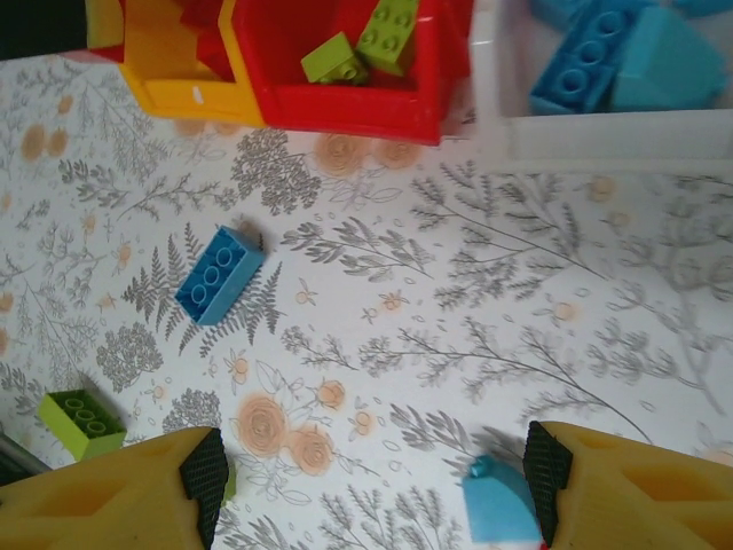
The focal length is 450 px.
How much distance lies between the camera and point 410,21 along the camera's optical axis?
0.267 meters

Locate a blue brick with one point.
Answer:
(220,275)

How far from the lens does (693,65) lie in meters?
0.194

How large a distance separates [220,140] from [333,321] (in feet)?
0.572

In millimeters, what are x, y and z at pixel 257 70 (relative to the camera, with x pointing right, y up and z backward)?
(-67, 121, -264)

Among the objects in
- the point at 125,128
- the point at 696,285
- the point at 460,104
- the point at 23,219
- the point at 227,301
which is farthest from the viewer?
the point at 23,219

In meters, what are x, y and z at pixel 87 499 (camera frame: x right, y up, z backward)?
(-0.045, -0.036, -0.070)

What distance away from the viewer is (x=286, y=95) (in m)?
0.269

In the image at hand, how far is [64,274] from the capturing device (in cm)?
40.4

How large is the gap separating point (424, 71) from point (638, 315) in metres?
0.160

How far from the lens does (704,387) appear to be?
20.6 cm

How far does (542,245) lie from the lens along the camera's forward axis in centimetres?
24.2

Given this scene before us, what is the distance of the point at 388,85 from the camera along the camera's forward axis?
0.946 feet

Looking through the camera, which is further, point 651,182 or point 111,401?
point 111,401

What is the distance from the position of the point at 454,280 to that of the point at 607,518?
0.199 metres

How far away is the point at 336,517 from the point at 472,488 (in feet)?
0.333

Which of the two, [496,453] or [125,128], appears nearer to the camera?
[496,453]

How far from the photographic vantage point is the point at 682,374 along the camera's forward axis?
21.0 cm
